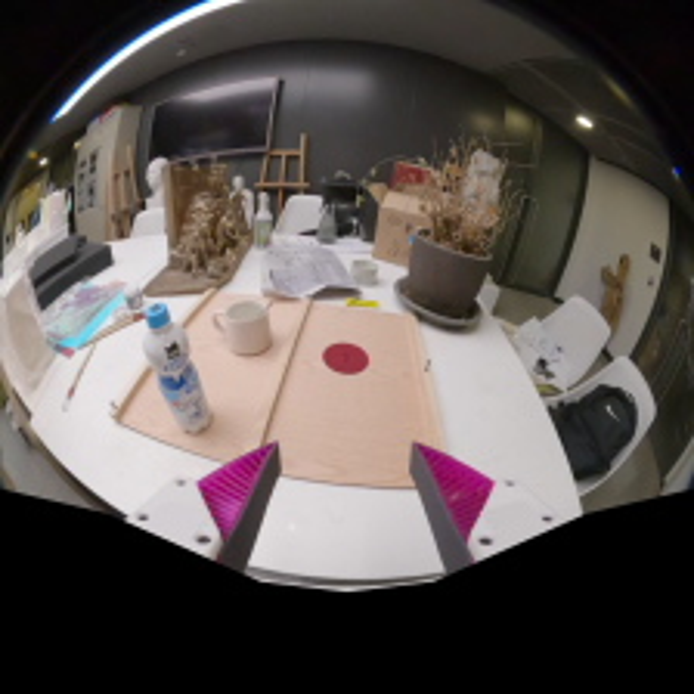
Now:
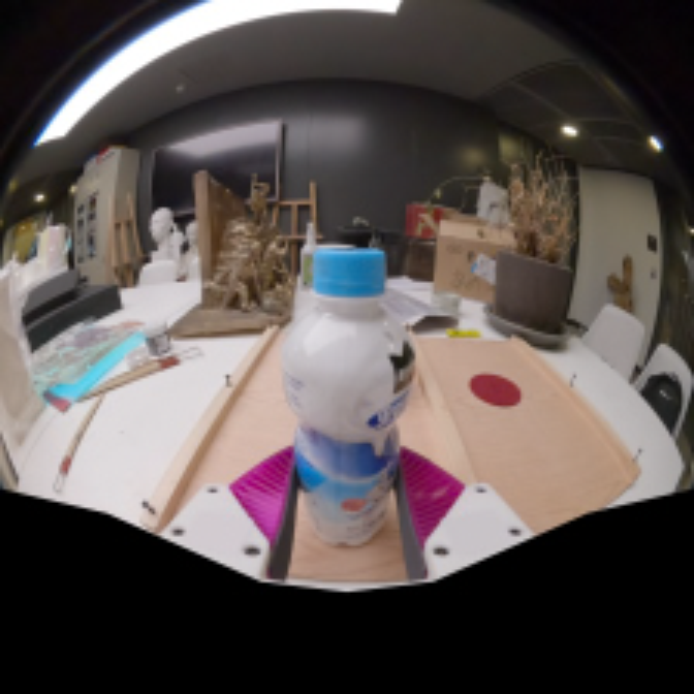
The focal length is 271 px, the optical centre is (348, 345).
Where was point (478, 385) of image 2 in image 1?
[332, 351]
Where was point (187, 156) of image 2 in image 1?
[185, 109]
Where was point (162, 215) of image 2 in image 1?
[158, 165]
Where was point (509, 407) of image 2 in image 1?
[346, 374]
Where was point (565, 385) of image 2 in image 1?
[420, 369]
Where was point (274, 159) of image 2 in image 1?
[268, 112]
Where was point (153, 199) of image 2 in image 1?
[151, 149]
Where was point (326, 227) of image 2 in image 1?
[312, 177]
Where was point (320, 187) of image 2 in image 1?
[311, 138]
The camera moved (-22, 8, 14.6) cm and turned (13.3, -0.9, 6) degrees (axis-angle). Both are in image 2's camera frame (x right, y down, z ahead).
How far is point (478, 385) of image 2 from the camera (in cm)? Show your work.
Match in image 1: (332, 351)
Lens distortion: too large to triangulate
Depth ~ 38.7 cm
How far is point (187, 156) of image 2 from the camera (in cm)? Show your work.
Match in image 1: (185, 109)
Lens distortion: too large to triangulate
Depth ~ 178.8 cm
